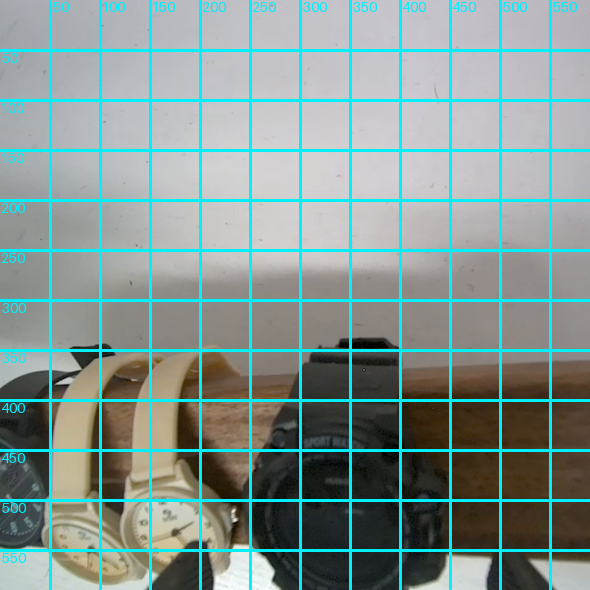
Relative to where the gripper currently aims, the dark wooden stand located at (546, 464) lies 2 inches right and 0 inches up.
